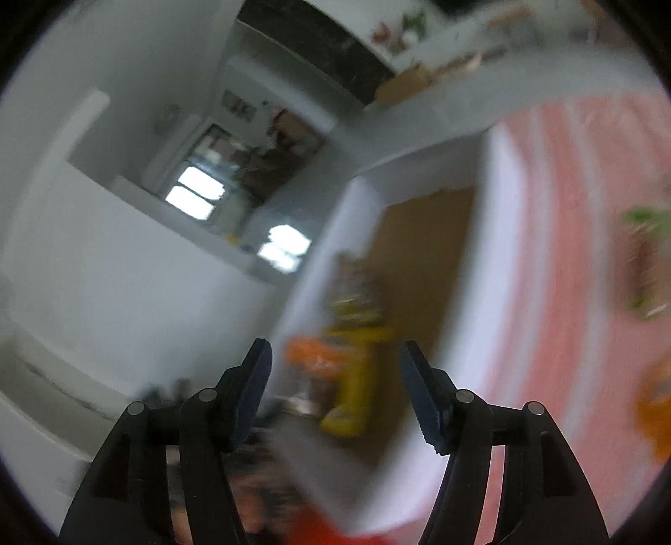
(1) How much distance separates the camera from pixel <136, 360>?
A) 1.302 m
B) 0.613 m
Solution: A) 1.302 m
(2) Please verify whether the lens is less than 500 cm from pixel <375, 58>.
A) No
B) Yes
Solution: B) Yes
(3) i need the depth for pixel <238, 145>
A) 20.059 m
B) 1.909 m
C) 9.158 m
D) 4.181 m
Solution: D) 4.181 m
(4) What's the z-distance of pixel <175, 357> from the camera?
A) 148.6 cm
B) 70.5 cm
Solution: A) 148.6 cm
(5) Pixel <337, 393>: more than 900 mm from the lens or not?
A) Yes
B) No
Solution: B) No
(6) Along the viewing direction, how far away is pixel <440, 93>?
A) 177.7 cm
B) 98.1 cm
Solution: A) 177.7 cm
